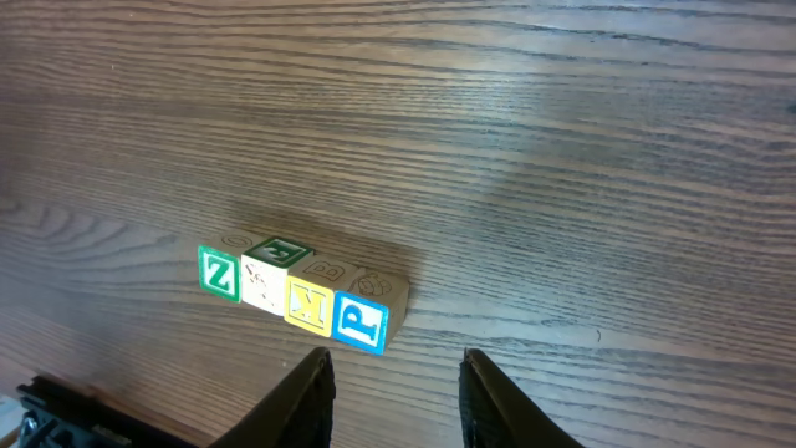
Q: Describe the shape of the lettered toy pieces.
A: Cubes
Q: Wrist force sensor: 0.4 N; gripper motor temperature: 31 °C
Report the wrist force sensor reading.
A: 0.4 N
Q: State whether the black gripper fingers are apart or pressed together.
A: The gripper fingers are apart.
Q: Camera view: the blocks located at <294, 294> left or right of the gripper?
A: left
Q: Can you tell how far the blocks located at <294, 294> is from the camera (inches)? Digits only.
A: 8.5
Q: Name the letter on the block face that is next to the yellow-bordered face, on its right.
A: The blue letter P
